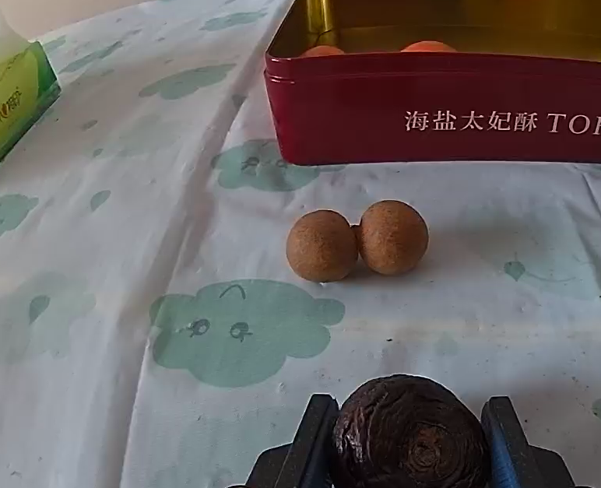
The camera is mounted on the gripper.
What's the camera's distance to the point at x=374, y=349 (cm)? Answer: 14.1 cm from the camera.
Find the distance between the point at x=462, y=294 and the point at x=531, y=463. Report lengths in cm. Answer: My estimate is 7.9 cm.
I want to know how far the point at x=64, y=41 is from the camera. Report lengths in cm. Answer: Close to 49.8 cm.
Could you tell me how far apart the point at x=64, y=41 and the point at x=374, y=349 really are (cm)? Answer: Approximately 55.4 cm.
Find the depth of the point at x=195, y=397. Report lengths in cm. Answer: Maybe 14.1 cm.
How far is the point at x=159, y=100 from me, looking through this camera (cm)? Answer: 29.8 cm from the camera.
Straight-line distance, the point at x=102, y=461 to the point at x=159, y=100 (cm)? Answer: About 23.3 cm.
